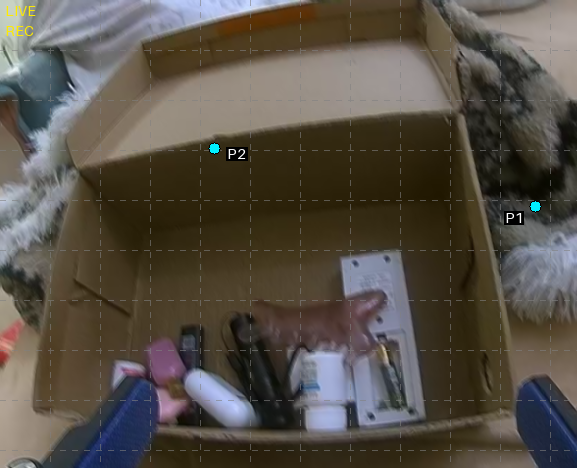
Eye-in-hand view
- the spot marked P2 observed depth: 282mm.
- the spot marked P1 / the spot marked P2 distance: 259mm.
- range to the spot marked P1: 319mm.
